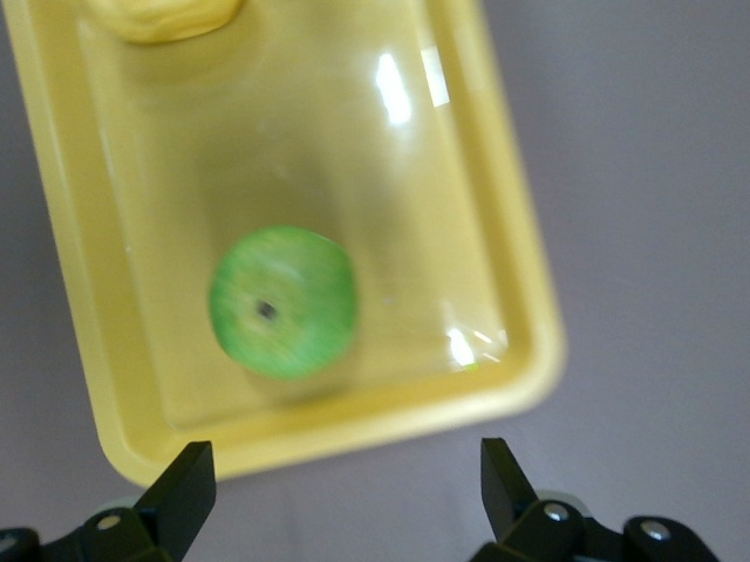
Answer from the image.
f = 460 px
With zero at the image's left edge, would a horizontal ruler reading at the potato at <164, 18> exceed one at the apple at <284, 302>? -> no
Asked to hand over the right-hand one of the two as seen in the picture, which would you give, the apple at <284, 302> or the potato at <164, 18>? -> the apple
